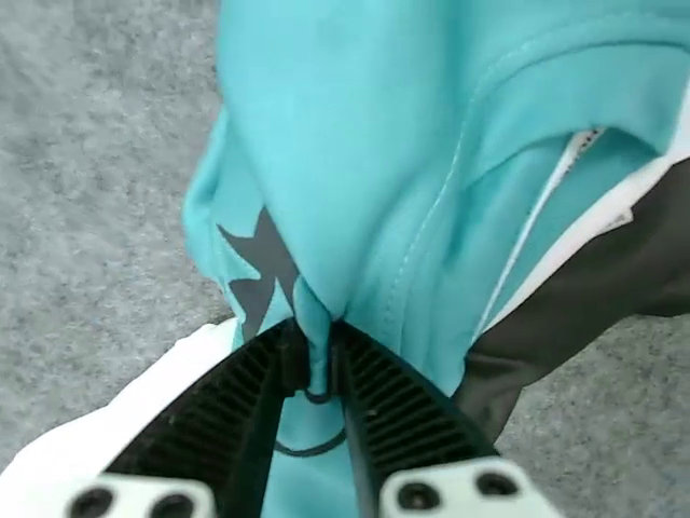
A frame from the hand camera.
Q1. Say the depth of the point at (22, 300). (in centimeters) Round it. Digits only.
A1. 17

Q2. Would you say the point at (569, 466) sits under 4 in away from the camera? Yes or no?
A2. no

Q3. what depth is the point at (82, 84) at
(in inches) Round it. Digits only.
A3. 6

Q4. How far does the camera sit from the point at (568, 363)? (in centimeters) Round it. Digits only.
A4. 18

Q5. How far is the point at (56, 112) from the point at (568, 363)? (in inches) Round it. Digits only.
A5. 7

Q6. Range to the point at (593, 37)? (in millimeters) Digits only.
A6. 130

